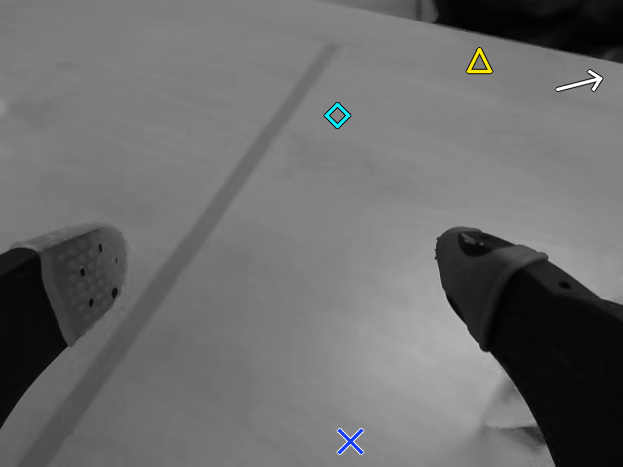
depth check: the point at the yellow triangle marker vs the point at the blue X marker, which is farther The point at the yellow triangle marker.
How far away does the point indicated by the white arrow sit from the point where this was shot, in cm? About 45.7 cm.
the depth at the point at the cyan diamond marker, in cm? About 43.5 cm.
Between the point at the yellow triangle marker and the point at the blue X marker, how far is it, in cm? About 46.5 cm.
